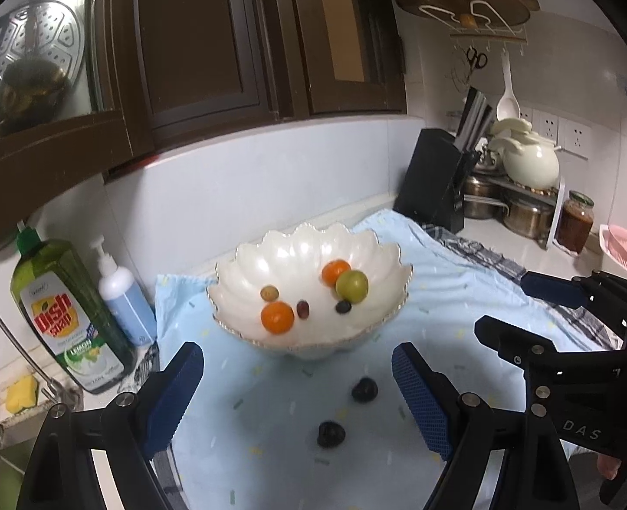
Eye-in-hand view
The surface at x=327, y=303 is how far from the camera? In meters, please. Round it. 0.39 m
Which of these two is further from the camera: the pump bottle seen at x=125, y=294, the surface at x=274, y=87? the surface at x=274, y=87
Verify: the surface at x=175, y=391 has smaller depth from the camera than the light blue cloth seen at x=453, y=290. yes
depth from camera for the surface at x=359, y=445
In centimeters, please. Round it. 21 cm
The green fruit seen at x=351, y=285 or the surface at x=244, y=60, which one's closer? the green fruit seen at x=351, y=285
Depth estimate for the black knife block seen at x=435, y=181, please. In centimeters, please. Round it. 52 cm
